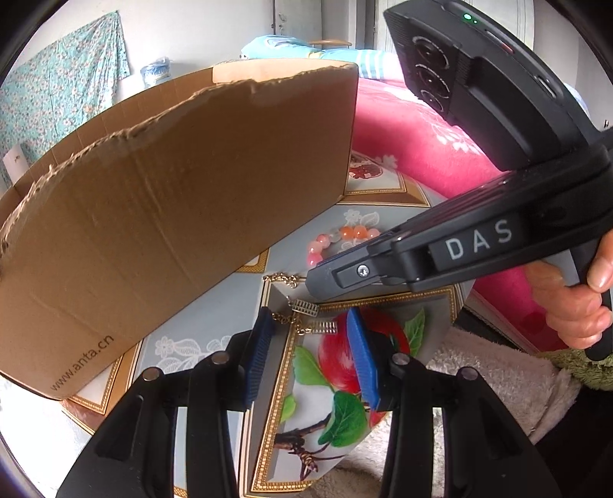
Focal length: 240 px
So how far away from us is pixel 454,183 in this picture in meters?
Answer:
Roughly 0.246 meters from the viewpoint.
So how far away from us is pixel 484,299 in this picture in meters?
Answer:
Roughly 0.290 meters from the viewpoint.
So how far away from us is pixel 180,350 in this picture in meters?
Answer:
Roughly 0.116 meters from the viewpoint.
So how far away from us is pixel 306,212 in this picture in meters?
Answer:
Roughly 0.170 meters from the viewpoint.
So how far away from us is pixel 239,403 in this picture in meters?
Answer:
Roughly 0.064 meters from the viewpoint.
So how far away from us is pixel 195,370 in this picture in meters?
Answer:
Roughly 0.069 meters from the viewpoint.
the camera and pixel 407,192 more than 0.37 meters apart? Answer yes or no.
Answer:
no
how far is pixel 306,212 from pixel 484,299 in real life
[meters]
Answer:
Looks like 0.320 meters.
